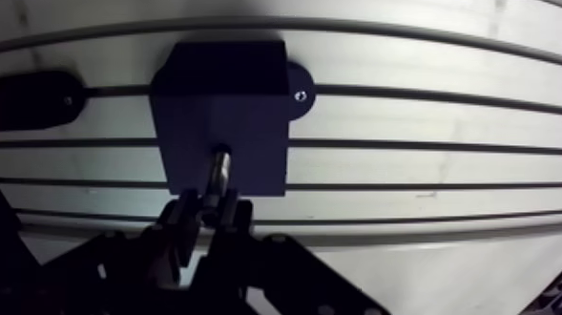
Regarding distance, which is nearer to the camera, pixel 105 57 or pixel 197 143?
pixel 197 143

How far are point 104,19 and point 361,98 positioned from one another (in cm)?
19.4

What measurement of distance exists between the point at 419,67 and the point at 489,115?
88 mm

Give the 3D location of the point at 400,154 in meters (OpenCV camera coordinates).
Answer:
(0.102, -0.003, 0.303)

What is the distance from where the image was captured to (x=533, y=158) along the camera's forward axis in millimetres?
310

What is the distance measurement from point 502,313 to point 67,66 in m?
0.730

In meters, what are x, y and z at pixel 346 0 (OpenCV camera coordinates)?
(0.042, -0.101, 0.216)

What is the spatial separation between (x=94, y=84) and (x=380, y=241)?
315mm

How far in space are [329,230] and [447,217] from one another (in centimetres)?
13.2

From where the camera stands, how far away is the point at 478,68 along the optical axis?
9.72 inches

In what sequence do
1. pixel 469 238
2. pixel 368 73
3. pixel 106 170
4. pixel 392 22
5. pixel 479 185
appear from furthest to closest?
pixel 469 238
pixel 479 185
pixel 106 170
pixel 368 73
pixel 392 22

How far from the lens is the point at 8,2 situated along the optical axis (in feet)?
0.642

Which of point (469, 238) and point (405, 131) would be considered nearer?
point (405, 131)

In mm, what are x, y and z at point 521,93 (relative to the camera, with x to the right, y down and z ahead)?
(205, -56, 259)

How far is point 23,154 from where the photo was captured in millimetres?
291

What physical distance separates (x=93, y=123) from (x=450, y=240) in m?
0.386

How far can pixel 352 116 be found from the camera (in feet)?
0.908

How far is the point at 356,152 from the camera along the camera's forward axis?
301mm

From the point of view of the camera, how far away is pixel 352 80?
0.840 feet

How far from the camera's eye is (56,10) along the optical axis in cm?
20.7

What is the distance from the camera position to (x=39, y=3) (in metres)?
0.201

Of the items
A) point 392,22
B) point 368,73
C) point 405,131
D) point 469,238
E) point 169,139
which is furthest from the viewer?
point 469,238

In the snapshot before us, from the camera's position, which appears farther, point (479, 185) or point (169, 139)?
point (479, 185)
